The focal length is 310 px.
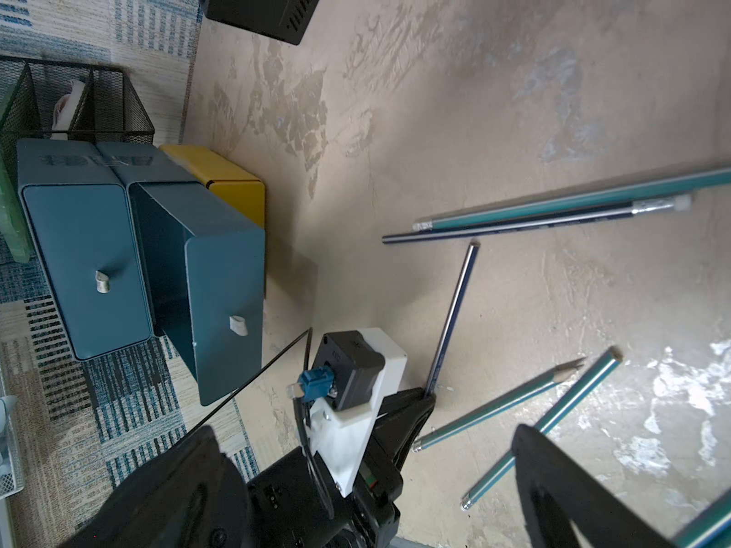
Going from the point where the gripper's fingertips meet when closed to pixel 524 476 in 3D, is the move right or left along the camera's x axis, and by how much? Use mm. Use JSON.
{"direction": "right", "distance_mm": 47}

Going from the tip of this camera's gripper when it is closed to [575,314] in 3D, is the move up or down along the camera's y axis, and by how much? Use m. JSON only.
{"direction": "up", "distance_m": 0.027}

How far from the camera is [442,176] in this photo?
0.740 feet

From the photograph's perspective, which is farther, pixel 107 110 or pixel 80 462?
pixel 80 462

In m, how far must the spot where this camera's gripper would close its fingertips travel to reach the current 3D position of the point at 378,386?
0.08

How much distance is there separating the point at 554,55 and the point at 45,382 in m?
0.93

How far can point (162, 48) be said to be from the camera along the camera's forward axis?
51.1 cm

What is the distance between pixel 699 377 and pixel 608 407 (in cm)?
4.5

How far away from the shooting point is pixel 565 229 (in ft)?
0.58

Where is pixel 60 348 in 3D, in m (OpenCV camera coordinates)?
(-0.649, 0.148, 0.655)

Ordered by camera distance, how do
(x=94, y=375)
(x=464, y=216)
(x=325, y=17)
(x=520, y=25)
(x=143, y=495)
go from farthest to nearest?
(x=94, y=375), (x=325, y=17), (x=464, y=216), (x=520, y=25), (x=143, y=495)

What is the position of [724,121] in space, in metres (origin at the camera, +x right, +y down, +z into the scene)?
(0.150, -0.060, 0.128)

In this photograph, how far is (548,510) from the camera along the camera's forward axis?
84mm

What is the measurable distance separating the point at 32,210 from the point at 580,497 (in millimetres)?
414

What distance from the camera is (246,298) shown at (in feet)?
1.02

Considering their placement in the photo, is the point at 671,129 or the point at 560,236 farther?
the point at 560,236

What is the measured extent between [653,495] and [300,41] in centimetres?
42.4

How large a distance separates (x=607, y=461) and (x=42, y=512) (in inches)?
34.46

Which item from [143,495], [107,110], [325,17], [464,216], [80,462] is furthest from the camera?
[80,462]

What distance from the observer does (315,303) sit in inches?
15.22

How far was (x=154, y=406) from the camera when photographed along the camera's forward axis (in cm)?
70.5

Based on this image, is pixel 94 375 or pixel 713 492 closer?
pixel 713 492

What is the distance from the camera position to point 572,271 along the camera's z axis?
0.18 m

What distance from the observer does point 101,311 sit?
0.34m

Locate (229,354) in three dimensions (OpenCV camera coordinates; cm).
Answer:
(-14.4, 7.9, 32.6)

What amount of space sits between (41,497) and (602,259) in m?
0.91

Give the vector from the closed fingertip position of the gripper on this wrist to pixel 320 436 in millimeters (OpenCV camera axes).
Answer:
(-28, 42, 92)
